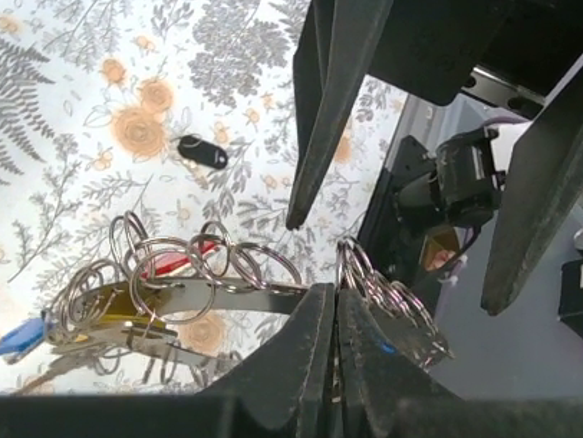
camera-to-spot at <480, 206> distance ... 53.9 cm
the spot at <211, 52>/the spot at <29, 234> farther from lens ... The spot at <211, 52>
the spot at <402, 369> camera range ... 8.8 cm
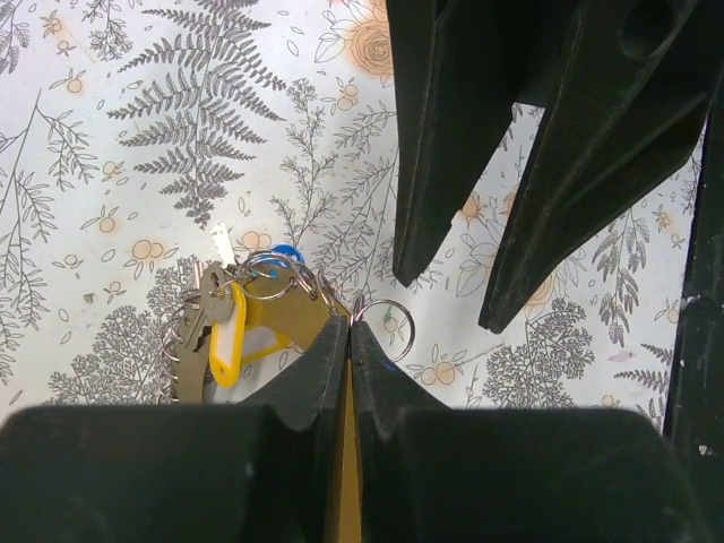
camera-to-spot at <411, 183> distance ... 12.8 cm
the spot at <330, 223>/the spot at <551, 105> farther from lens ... The spot at <330, 223>
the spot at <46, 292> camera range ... 23.6 cm
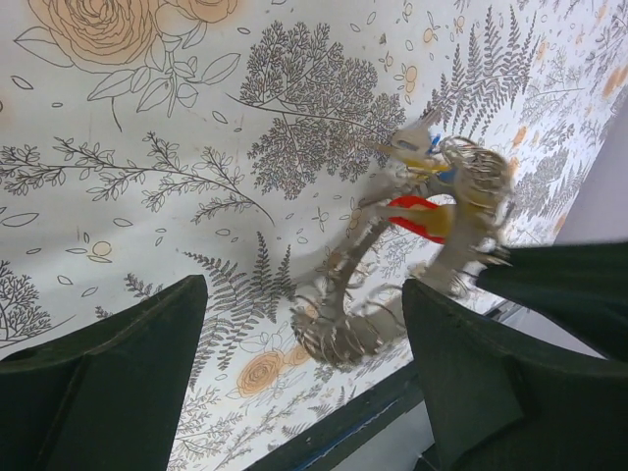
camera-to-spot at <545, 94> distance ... 38.3 cm
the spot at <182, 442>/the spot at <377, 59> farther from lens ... The spot at <182, 442>
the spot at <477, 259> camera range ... 14.3 cm
